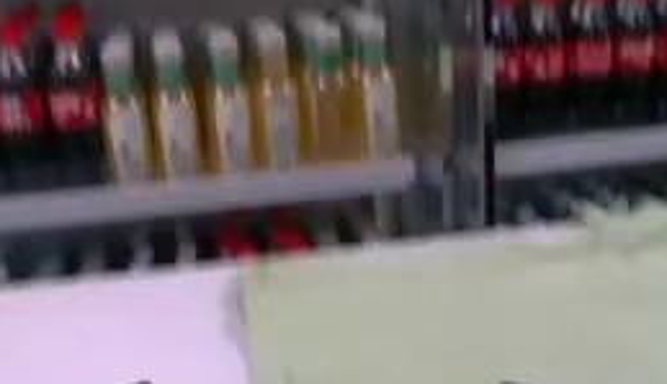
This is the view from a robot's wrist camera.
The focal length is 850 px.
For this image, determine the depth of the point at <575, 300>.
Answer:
Roughly 0.6 metres.
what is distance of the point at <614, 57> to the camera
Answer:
I'd estimate 1.3 metres.
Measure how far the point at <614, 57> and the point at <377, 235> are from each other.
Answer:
The distance is about 0.4 metres.
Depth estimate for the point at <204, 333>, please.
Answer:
Roughly 0.6 metres.
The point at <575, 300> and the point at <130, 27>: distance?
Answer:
Estimated: 1.0 metres.
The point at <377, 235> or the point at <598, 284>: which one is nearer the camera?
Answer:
The point at <598, 284> is the nearer one.
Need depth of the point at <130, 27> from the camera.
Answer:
The depth is 1.4 metres.
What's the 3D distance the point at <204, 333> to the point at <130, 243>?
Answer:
I get 0.9 metres.
